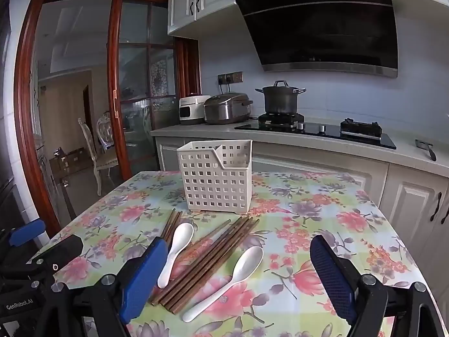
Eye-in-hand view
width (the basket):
147 millimeters
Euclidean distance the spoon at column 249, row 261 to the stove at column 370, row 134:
847 millimeters
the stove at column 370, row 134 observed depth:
764 millimeters
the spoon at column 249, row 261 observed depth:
294 millimeters
